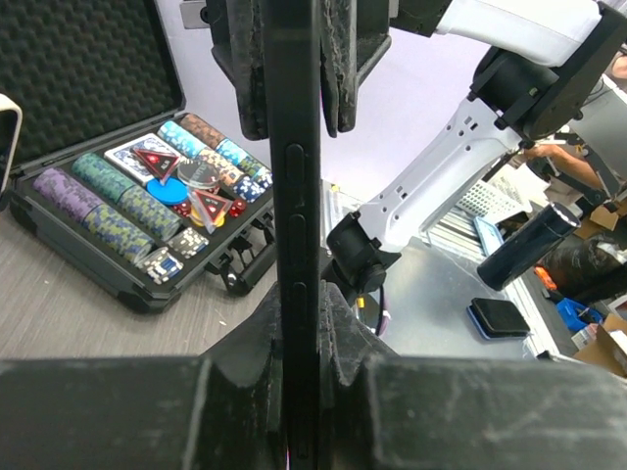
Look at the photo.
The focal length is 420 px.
Please report the distance between the lens and the surface at column 531, row 100.
=> ~0.407 meters
Depth of the surface at column 18, row 158 from the viewer?
=> ~0.463 meters
does the surface at column 204, row 225 sit closer to the lens than the surface at column 125, row 323 does
Yes or no?
=> No
How far from the camera would you say the surface at column 615, row 344 is?
=> ~2.336 meters
From this vantage point, how far off is the surface at column 556, row 105?
=> ~0.405 meters
